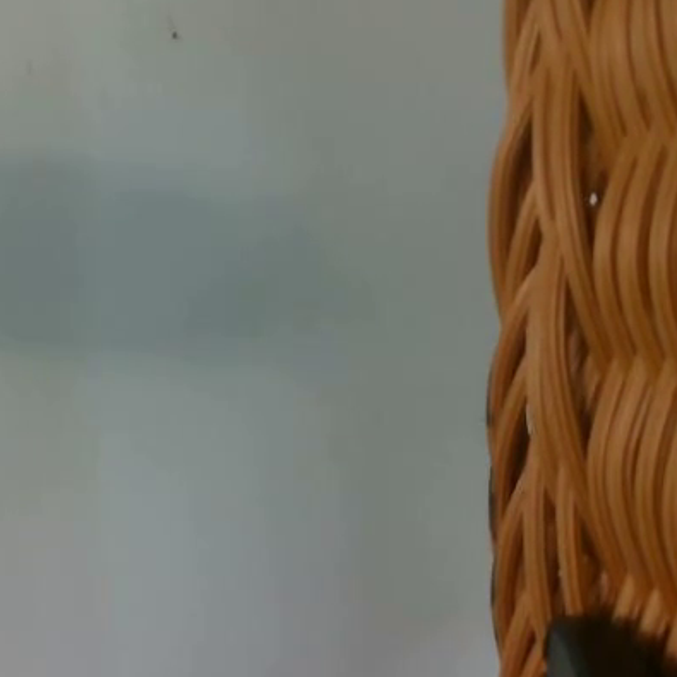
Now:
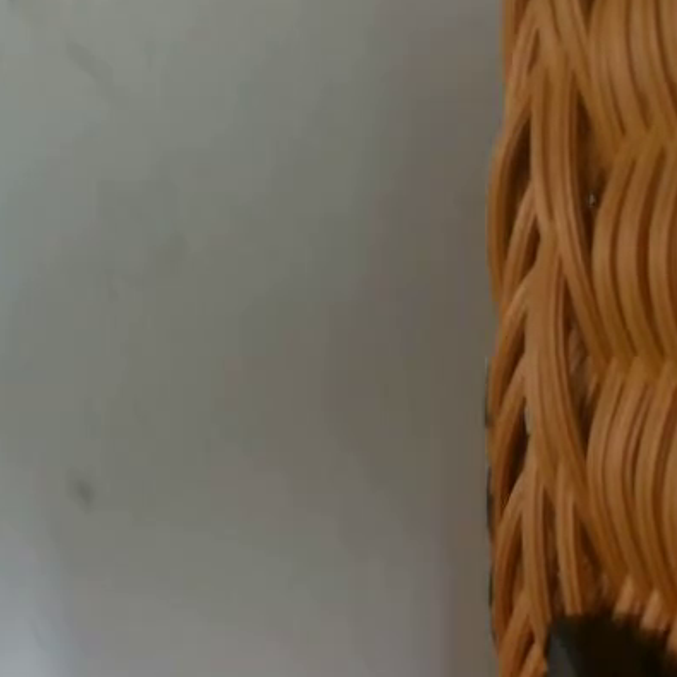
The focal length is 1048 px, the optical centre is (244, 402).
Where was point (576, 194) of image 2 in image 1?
moved
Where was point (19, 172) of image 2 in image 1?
out of view
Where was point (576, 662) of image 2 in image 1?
on the gripper
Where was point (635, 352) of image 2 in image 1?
moved
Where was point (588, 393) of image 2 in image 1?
moved
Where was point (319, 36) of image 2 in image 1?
out of view
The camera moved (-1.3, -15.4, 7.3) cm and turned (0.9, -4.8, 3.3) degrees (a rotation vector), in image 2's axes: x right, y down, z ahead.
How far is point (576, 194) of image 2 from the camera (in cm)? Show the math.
In image 1: it moved, so can't triangulate
Estimated depth ≈ 11.5 cm
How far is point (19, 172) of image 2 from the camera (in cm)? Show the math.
In image 1: out of view, so can't triangulate
Estimated depth ≈ 15.1 cm
